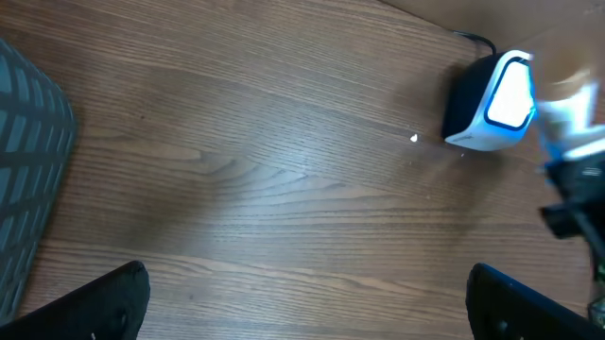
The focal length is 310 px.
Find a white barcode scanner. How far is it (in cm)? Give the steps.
Location: (490, 110)
Edges: (482, 151), (501, 53)
Apparent size = sqrt((501 - 482)^2 + (151 - 53)^2) = 100 px
True size ≈ 13.7 cm
Distance from the camera = focal length * true size / apparent size = 310 * 13.7 / 100 = 42.5 cm
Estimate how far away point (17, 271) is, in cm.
26.5
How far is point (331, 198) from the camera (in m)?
0.405
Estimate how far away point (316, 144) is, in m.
0.397
